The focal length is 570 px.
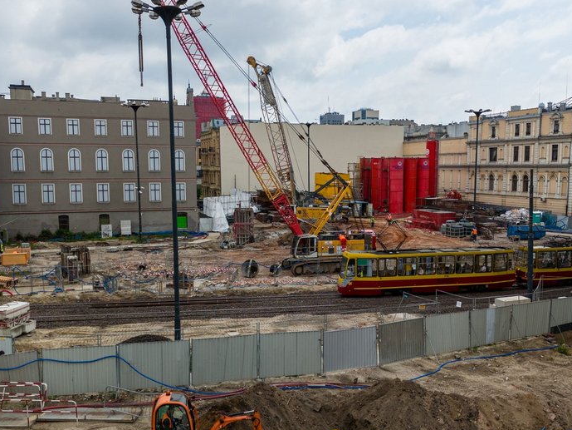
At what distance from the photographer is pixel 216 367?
1846cm

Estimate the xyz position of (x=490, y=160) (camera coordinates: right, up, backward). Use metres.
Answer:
(26.00, 6.85, -72.85)

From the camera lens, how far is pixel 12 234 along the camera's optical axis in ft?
176

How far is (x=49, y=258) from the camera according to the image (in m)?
43.6

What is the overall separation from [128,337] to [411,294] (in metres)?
15.3

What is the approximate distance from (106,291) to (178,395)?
20253 millimetres

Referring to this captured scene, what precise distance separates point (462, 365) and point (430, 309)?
7.89m

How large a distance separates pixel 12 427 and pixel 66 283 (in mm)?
20331

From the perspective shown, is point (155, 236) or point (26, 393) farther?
point (155, 236)

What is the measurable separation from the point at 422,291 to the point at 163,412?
21.5 m

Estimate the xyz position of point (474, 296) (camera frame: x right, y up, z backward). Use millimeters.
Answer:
(10313, -4457, -31147)

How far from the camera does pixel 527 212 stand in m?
61.0

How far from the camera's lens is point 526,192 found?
67031mm

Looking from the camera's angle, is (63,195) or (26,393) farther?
(63,195)

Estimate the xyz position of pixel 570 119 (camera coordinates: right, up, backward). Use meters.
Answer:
(30.37, 10.17, -61.07)

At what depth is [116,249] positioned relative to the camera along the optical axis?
46.7 m

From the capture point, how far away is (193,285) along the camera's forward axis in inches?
1271

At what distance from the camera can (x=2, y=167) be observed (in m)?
52.7

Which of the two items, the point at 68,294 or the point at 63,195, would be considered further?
the point at 63,195

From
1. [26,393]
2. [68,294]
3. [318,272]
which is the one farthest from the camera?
[318,272]

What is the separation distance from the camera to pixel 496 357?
21.6 meters

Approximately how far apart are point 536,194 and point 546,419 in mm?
55282

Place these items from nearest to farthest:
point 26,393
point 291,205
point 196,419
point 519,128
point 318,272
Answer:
point 196,419 < point 26,393 < point 318,272 < point 291,205 < point 519,128
